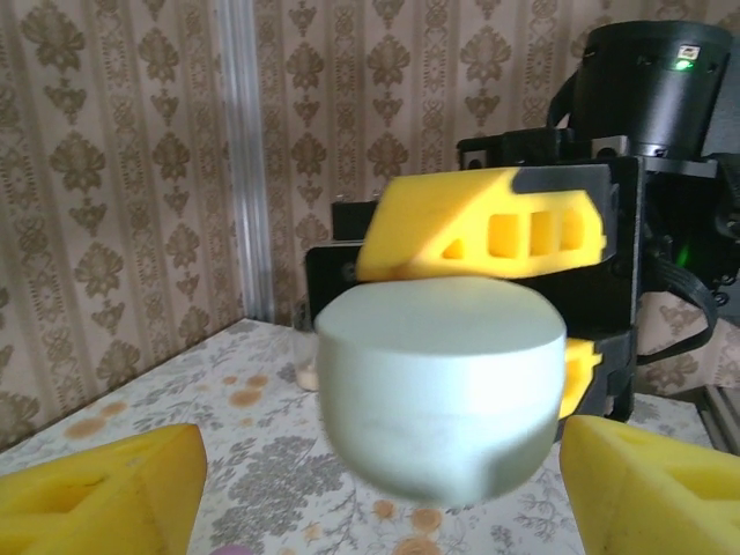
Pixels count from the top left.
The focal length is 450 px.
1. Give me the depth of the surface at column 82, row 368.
0.569 metres
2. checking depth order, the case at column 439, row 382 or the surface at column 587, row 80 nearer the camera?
The case at column 439, row 382
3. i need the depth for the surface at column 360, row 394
0.062 metres
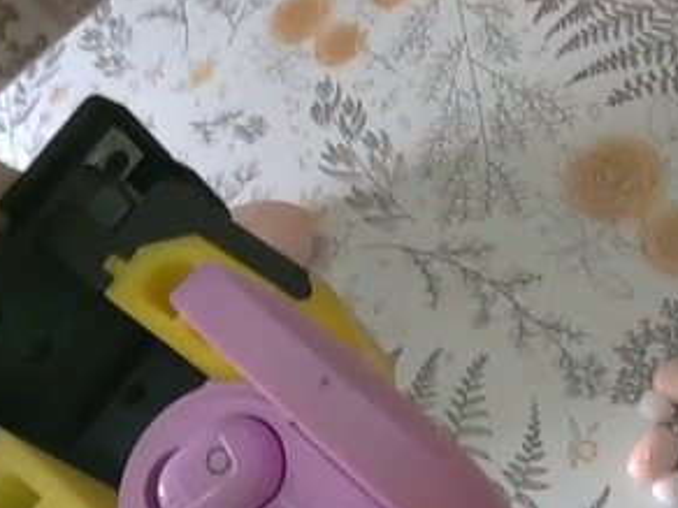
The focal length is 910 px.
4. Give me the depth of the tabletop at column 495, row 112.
0.431 metres
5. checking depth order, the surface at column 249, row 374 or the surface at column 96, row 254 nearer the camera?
The surface at column 249, row 374
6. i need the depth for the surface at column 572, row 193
0.394 metres
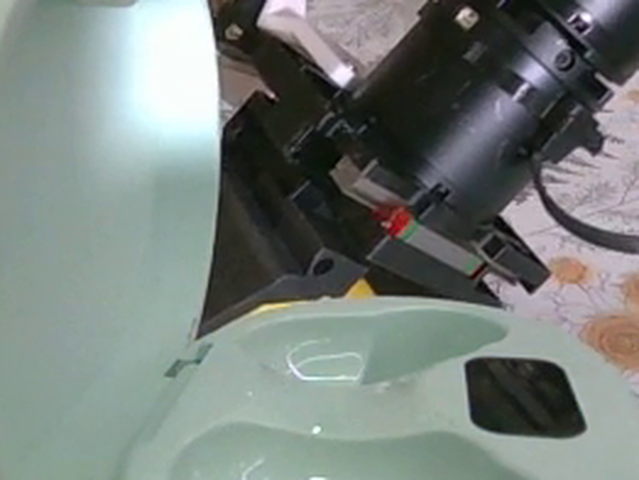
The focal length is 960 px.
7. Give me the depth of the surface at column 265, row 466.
0.063 metres
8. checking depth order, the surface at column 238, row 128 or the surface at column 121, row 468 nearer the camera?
The surface at column 121, row 468
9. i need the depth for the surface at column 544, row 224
0.481 metres
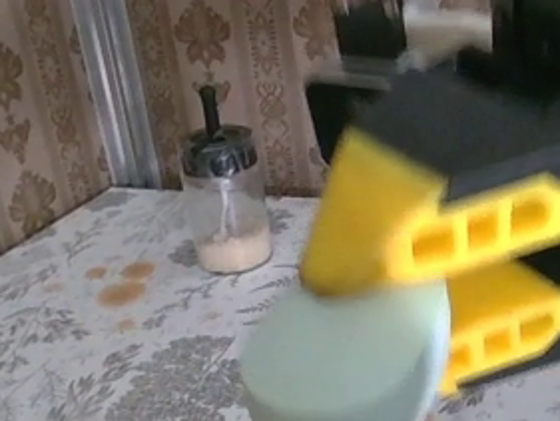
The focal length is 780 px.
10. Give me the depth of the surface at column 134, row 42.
0.864 metres
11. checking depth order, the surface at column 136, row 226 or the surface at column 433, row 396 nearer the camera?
The surface at column 433, row 396
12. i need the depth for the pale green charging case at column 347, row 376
0.158 metres
